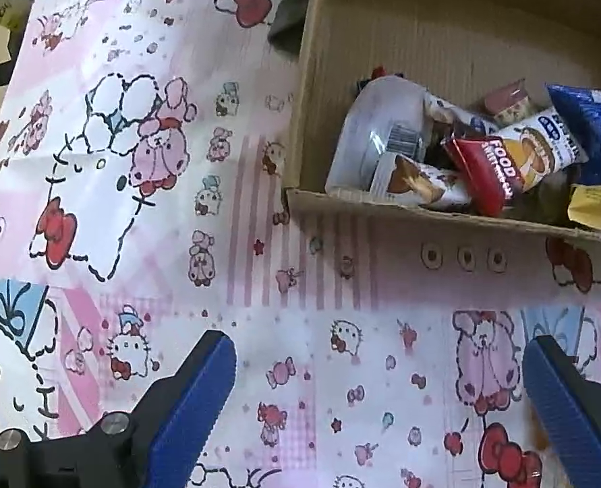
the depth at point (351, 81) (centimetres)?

~24.0 cm.

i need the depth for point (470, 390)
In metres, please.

~0.210 m.

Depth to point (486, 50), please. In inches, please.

~9.6 in.

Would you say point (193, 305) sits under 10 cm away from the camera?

No.

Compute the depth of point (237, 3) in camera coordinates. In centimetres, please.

~27.6 cm.

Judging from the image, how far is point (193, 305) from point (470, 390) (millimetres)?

~159 mm.

